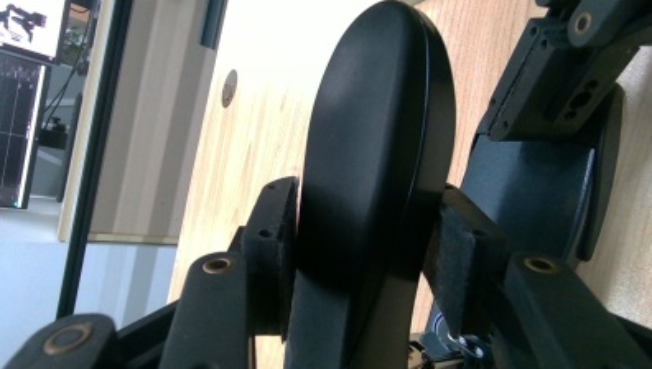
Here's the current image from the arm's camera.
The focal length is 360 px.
Query: How far is the black oval hard-shell case seen at 374,154 from where the picture was taken?
(a) 4.2 cm
(b) 6.5 cm
Result: (b) 6.5 cm
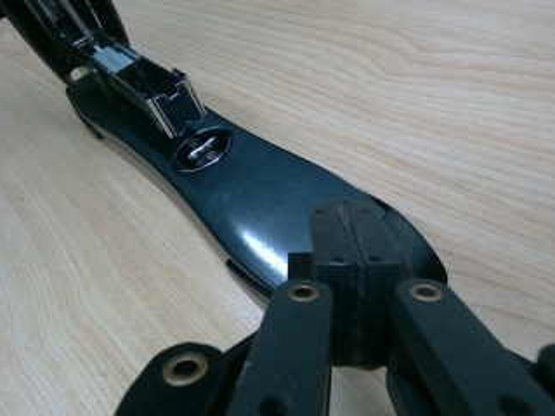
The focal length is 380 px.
Query: How far is pixel 2,63 from where the picture was taken?
(a) 16.1 cm
(b) 7.5 cm
(c) 3.5 cm
(d) 34.6 cm
Result: (d) 34.6 cm
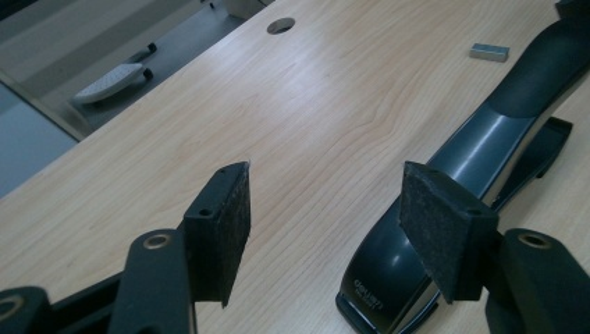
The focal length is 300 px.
Query: How far is pixel 373,194 from where the picture was taken?
(a) 26.8 cm
(b) 14.6 cm
Result: (a) 26.8 cm
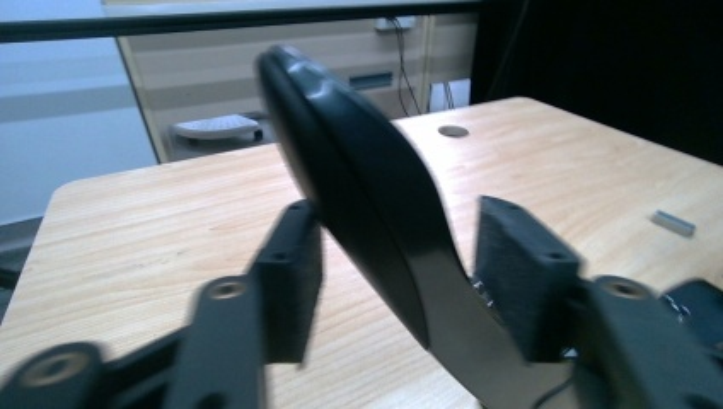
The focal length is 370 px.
Query: How far is pixel 420,297 from where the picture was taken?
(a) 16.3 cm
(b) 30.7 cm
(c) 8.6 cm
(d) 58.1 cm
Result: (c) 8.6 cm
